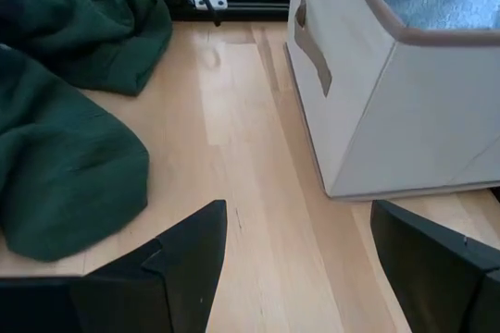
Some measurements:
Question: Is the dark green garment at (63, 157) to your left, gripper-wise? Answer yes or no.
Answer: yes

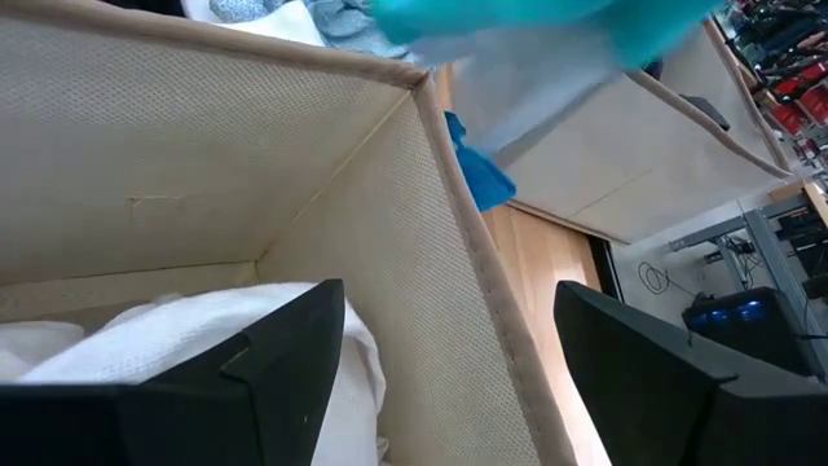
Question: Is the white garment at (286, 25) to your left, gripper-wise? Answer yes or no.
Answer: yes

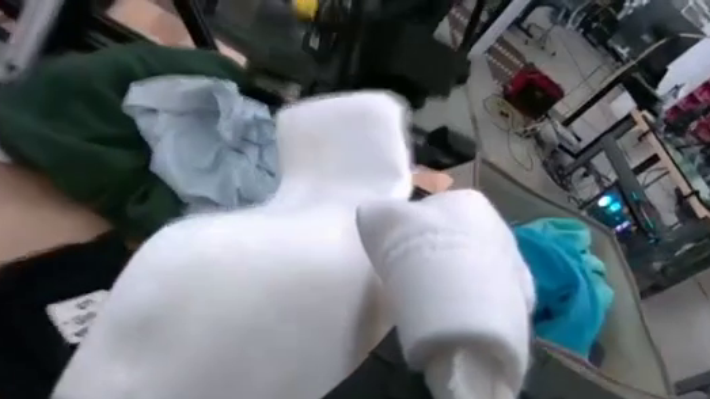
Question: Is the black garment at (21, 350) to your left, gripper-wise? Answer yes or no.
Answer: yes

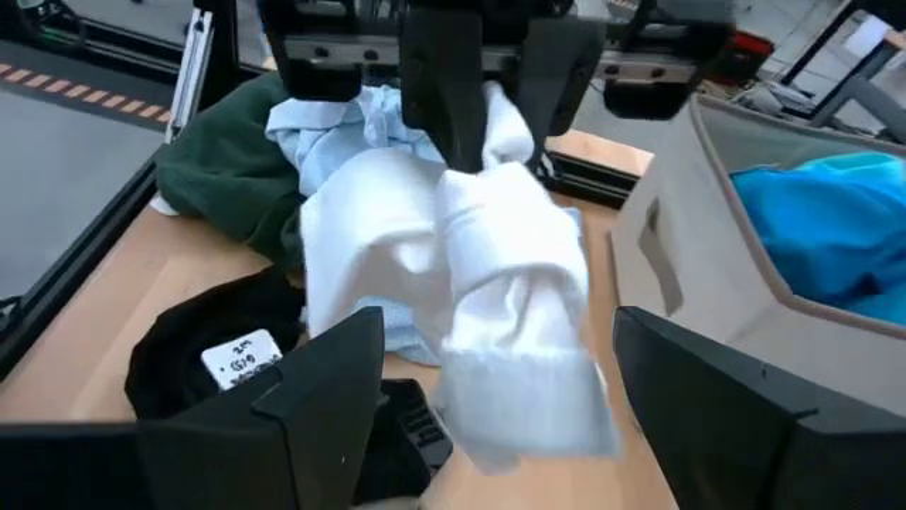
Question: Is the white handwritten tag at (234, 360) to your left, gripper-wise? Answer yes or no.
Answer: yes

